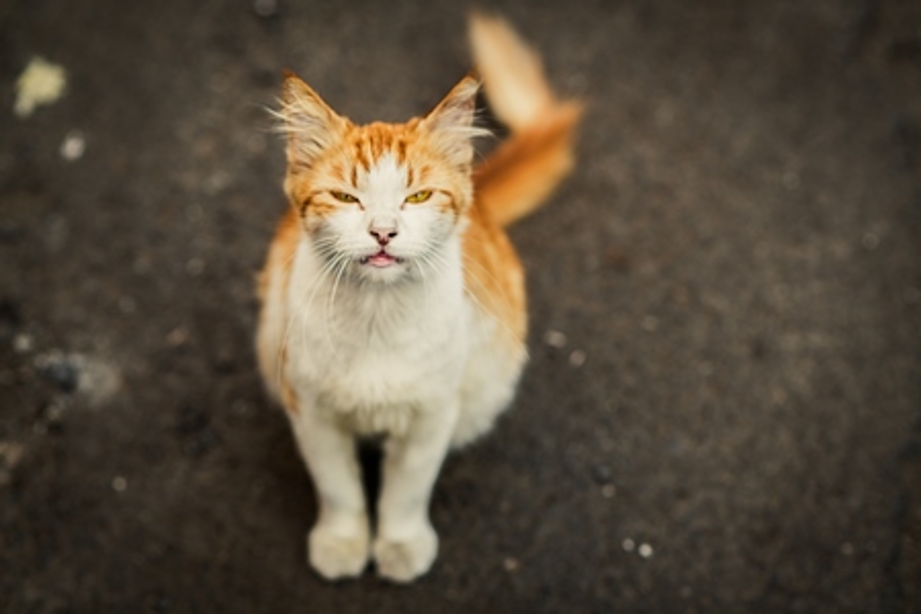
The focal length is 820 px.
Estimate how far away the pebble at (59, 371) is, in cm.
214.5
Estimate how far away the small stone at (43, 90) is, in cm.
254.5
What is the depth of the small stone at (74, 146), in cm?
245.9
